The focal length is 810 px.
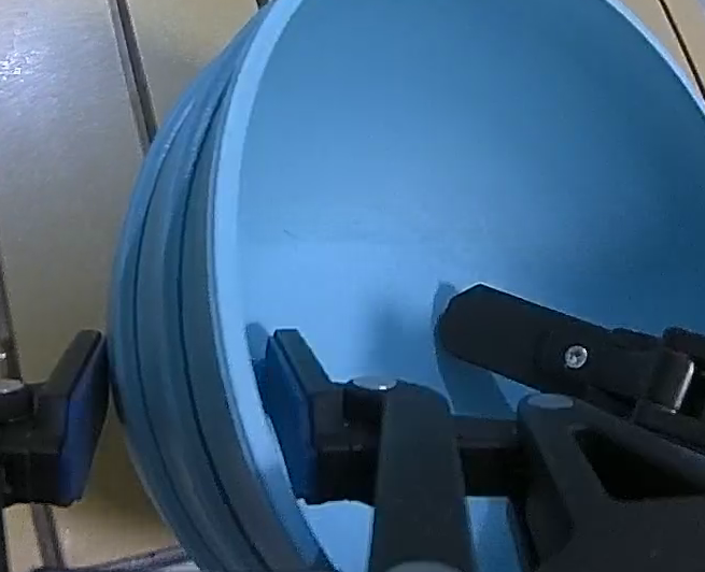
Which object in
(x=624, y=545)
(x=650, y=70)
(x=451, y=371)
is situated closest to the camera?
(x=624, y=545)

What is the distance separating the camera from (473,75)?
20.0 cm

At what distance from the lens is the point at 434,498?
80 mm

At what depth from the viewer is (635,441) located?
0.09 meters

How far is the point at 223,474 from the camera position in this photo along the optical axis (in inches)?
4.50

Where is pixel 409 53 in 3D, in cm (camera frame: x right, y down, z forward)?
(1.5, -5.6, 19.0)

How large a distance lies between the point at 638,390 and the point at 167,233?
0.11 m

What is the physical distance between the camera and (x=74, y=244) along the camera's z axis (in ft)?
0.76

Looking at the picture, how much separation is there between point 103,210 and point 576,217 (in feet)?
0.46

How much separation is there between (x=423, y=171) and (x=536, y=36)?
0.152 feet

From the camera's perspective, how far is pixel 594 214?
21.9cm

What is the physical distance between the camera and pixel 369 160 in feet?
0.66

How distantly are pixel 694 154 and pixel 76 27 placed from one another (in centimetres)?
19.8

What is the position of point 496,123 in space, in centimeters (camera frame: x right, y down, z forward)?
(3.9, -4.2, 21.0)

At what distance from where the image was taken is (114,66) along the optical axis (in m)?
0.25

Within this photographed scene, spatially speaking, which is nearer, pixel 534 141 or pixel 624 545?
pixel 624 545

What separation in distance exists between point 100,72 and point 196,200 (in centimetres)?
15.6

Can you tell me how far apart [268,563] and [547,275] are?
139 mm

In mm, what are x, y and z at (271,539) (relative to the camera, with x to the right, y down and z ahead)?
(-10, 36, 110)

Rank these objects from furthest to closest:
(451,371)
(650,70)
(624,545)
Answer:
(451,371) → (650,70) → (624,545)

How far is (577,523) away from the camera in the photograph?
0.244 ft

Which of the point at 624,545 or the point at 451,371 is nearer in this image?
the point at 624,545
